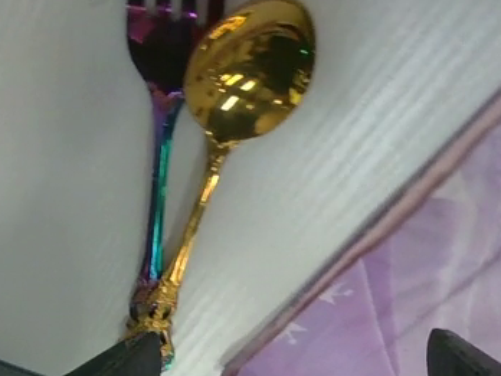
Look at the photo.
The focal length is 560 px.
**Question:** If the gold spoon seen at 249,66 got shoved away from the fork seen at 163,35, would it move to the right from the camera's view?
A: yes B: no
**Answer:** A

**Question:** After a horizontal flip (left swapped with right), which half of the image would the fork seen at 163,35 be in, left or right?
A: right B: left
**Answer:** A

